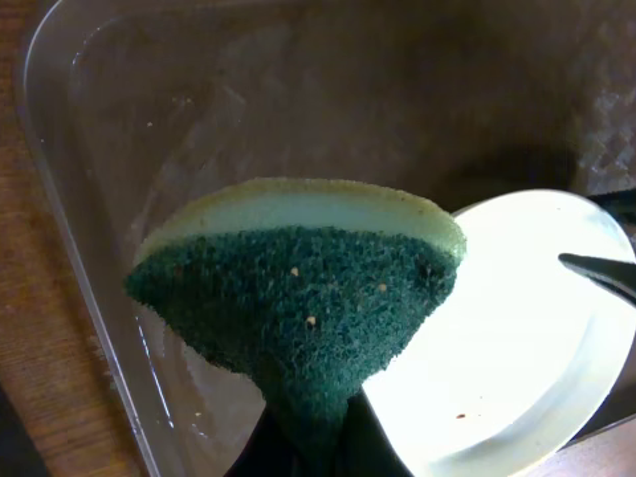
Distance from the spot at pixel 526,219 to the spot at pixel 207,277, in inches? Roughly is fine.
about 8 inches

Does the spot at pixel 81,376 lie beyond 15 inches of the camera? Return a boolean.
false

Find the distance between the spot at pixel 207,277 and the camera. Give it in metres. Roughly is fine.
about 0.07 metres

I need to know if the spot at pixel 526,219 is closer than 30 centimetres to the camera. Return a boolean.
true

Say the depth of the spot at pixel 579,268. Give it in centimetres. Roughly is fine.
about 22 centimetres

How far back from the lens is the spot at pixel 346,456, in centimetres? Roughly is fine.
about 6 centimetres

